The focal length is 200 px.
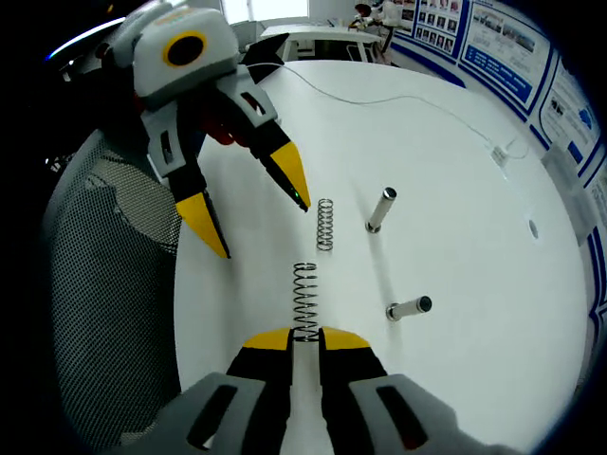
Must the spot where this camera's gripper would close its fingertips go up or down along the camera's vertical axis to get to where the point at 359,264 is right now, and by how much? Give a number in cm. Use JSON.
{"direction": "up", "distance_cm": 3.1}

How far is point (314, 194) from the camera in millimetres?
224

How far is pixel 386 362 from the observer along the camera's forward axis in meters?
0.144

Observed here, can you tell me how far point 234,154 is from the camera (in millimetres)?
260

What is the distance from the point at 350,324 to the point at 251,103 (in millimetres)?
201

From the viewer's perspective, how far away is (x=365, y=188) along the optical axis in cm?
22.7

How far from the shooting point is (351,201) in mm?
219

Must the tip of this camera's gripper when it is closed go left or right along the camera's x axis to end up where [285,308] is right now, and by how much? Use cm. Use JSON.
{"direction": "left", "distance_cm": 2.3}

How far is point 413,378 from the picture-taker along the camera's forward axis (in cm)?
13.3

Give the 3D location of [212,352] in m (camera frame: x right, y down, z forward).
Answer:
(-0.089, 0.113, 0.150)

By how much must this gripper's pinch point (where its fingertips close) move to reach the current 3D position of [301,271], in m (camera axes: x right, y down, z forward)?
(-0.010, -0.026, 0.059)

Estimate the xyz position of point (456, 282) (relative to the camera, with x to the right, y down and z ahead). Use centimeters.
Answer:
(16.6, 5.5, 17.2)

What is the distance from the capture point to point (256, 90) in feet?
0.392

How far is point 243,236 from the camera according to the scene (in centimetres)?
20.2

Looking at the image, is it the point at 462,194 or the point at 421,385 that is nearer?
the point at 421,385

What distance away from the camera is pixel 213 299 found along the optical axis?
173 mm

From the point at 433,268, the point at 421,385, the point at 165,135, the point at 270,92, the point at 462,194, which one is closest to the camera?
the point at 165,135

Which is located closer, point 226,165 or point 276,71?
point 226,165

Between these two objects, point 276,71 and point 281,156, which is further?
point 276,71

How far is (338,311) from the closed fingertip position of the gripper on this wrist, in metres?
0.049

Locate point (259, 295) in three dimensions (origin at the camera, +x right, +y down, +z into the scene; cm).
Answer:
(-4.4, 5.7, 17.6)

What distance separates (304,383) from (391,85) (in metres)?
0.624

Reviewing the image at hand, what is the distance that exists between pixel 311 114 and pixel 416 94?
1.104 feet

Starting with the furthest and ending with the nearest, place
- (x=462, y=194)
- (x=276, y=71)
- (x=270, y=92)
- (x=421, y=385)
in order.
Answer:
(x=276, y=71)
(x=270, y=92)
(x=462, y=194)
(x=421, y=385)

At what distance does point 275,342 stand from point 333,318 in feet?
0.309

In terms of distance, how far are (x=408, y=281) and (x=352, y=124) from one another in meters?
0.253

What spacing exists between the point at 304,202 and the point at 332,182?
10.8cm
